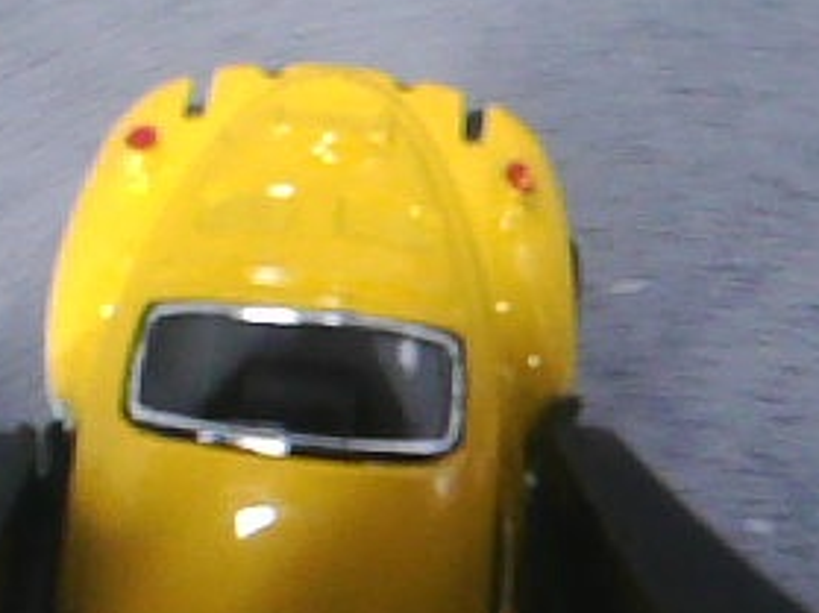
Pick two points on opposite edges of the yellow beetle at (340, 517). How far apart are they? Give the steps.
Real size ≈ 3.6 cm
Edge pixels: (71, 508), (517, 523)
Size in pixels = √((517 - 71)² + (523 - 508)²) = 446 px
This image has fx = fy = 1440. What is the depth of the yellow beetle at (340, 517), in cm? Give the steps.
Distance = focal length × real size / size in pixels = 1440 × 3.6 / 446 = 11.6 cm
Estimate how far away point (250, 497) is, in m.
0.107
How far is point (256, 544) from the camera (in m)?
0.107
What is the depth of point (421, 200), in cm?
11.9
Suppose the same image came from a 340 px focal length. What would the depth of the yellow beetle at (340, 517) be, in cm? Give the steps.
Distance = focal length × real size / size in pixels = 340 × 3.6 / 446 = 2.7 cm
